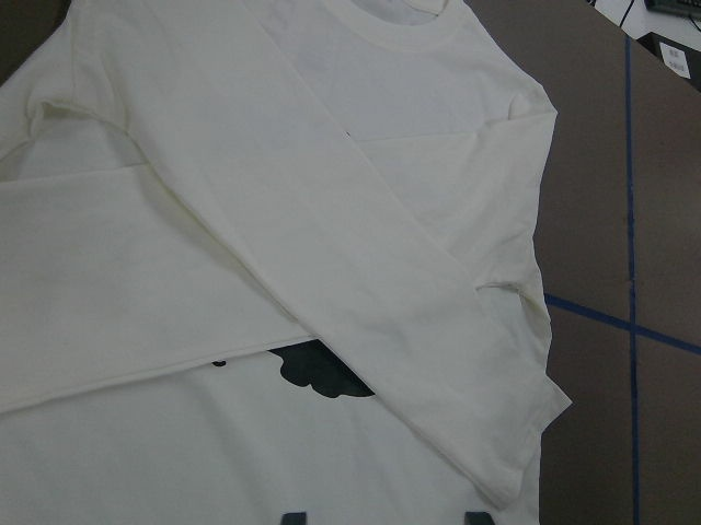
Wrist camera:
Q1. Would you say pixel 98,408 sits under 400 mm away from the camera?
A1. yes

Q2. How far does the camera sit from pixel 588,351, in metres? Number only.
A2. 0.515

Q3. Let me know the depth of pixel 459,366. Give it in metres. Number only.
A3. 0.418

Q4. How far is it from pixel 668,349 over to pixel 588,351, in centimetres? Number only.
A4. 15.2

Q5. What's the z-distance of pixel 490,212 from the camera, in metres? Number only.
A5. 0.471

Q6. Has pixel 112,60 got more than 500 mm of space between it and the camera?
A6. no

